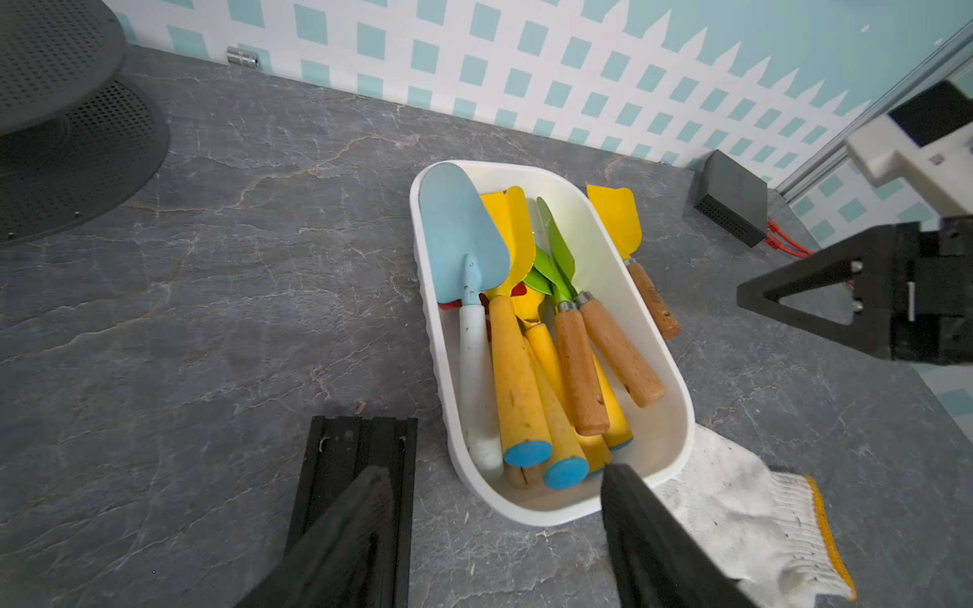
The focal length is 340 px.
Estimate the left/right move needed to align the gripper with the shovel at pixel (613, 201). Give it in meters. Right 0.145 m
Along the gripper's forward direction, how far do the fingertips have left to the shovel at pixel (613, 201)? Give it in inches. 13.5 in
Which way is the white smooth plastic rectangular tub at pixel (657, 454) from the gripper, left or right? Right
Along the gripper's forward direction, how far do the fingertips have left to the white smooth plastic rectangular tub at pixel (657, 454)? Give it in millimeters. 85 mm
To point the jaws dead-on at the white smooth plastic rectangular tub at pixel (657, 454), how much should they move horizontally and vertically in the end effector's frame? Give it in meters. Right 0.104 m; down 0.092 m
